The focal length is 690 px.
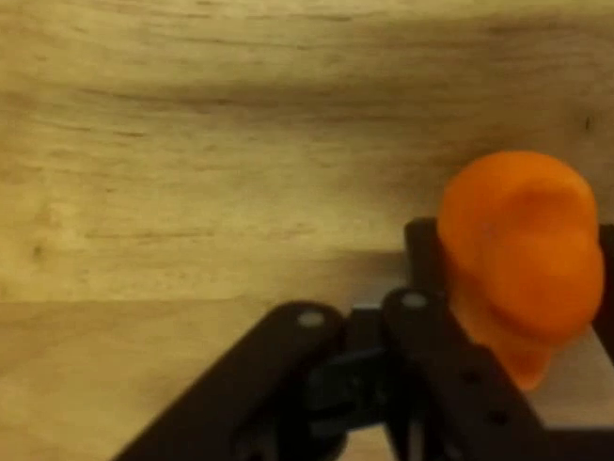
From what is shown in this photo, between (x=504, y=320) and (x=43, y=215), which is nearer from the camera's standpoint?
(x=504, y=320)

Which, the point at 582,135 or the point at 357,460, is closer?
the point at 582,135

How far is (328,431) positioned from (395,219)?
66mm

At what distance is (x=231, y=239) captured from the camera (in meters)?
0.179

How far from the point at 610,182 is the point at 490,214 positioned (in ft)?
0.131

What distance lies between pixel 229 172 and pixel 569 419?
111 mm

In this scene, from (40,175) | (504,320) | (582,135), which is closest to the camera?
(504,320)

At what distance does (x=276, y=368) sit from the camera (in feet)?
0.353

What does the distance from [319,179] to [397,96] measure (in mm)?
28

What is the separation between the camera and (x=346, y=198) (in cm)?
17.2

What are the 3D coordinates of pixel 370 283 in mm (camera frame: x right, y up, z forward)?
(17, -14, 177)

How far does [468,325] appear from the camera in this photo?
0.146m

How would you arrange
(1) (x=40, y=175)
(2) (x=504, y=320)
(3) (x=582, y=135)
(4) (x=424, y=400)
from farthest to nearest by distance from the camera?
(1) (x=40, y=175)
(3) (x=582, y=135)
(2) (x=504, y=320)
(4) (x=424, y=400)

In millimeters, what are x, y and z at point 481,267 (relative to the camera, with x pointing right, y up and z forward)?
(36, -8, 141)

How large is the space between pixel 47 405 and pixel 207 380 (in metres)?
0.112

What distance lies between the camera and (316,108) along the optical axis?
0.545ft

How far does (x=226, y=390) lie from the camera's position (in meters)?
0.103

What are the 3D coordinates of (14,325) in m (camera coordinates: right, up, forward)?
(-0.076, -0.025, 0.194)

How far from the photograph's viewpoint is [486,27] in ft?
0.509

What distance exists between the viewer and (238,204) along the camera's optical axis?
0.577 ft

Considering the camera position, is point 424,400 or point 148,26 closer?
point 424,400

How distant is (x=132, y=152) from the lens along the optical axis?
176 mm

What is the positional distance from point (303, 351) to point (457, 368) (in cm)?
2.6
